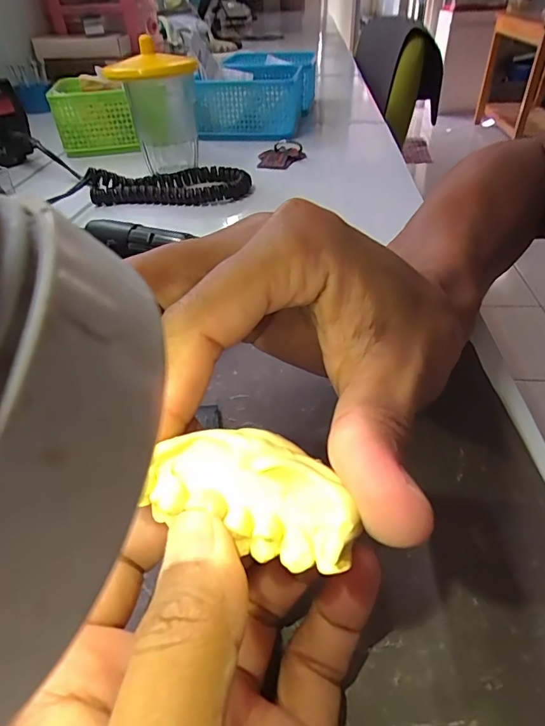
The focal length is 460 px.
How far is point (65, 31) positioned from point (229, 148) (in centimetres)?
55.8

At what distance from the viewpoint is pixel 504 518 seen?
0.16 metres

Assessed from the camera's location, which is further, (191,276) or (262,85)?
(262,85)

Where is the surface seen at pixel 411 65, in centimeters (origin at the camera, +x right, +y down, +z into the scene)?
(27.4, -58.8, 89.9)

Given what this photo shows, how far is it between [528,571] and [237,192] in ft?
1.20

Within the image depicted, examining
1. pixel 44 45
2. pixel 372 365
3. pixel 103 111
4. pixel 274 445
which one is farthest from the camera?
pixel 44 45

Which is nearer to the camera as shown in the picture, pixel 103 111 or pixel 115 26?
pixel 103 111

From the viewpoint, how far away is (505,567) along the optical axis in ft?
0.49

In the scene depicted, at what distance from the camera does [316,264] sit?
0.12 m

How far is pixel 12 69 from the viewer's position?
69.5 cm

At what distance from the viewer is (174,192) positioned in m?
0.41

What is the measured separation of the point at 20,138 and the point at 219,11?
1667mm

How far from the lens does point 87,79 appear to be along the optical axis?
54.3cm

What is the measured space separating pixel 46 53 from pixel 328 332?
0.97 metres

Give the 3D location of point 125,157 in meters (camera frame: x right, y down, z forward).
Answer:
(-0.175, -0.245, 0.543)

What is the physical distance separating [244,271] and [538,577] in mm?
136

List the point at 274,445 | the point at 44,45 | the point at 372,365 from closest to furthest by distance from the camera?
the point at 274,445 → the point at 372,365 → the point at 44,45

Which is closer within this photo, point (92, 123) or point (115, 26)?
point (92, 123)

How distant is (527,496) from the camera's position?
0.17 metres

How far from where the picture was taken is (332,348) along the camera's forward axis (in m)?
0.14

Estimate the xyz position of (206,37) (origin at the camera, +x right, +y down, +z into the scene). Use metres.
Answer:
(-0.190, -0.942, 1.317)

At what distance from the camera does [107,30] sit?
0.83 metres

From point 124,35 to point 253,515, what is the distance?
3.398 ft
